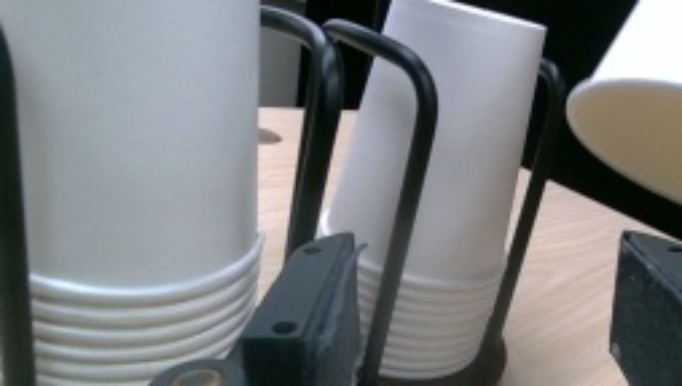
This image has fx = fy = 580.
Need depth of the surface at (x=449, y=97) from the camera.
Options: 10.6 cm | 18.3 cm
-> 18.3 cm
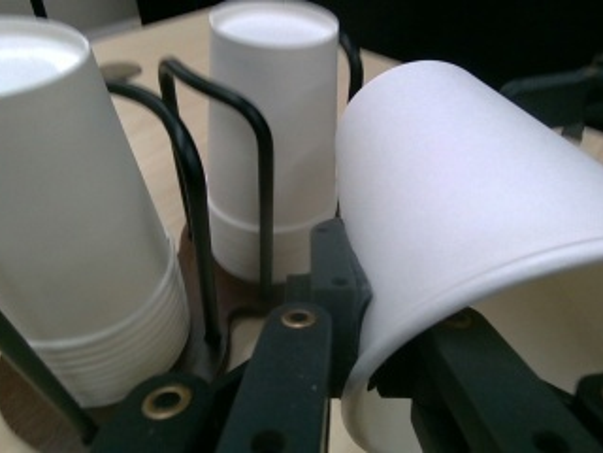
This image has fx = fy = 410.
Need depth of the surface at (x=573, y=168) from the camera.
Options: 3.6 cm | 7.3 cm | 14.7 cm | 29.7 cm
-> 7.3 cm
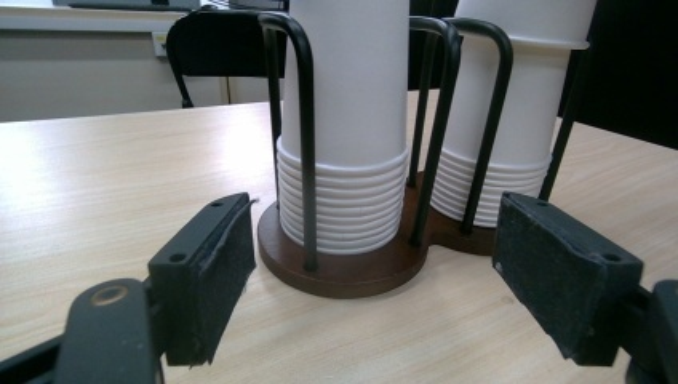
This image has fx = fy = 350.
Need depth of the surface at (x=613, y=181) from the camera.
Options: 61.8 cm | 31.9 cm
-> 31.9 cm
